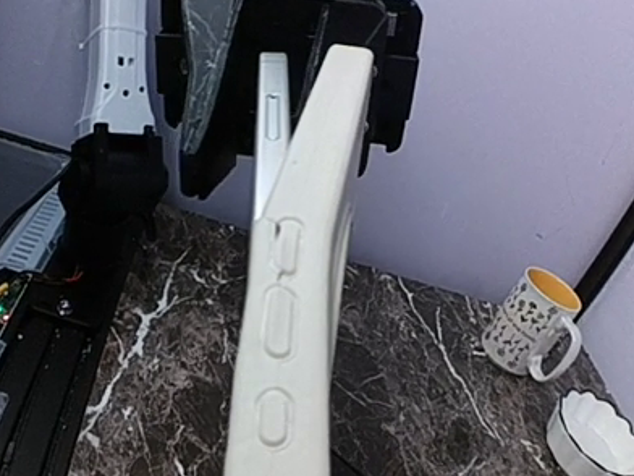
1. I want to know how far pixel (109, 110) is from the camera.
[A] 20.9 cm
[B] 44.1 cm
B
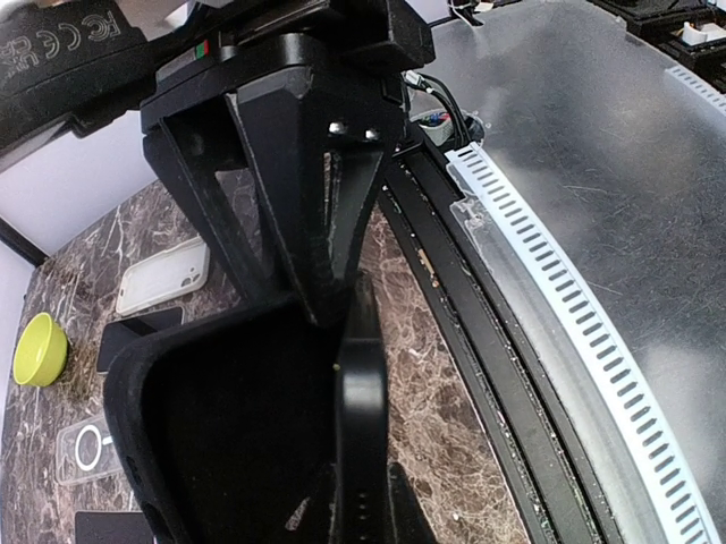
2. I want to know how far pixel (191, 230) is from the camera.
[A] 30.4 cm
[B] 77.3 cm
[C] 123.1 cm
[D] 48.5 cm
D
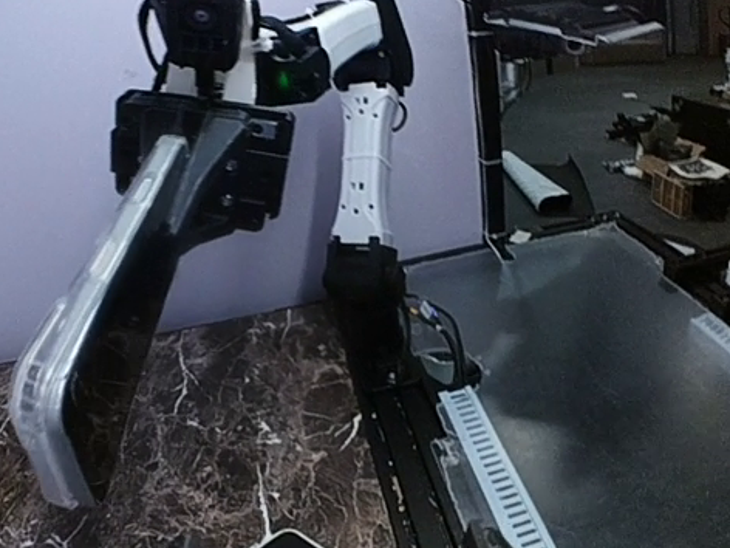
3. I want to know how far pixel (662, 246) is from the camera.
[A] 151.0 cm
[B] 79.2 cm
B
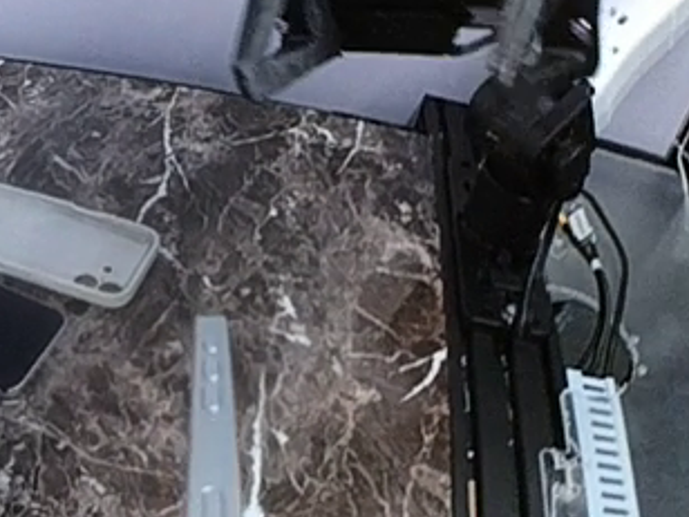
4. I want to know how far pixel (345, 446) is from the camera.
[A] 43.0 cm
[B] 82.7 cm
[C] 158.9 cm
A
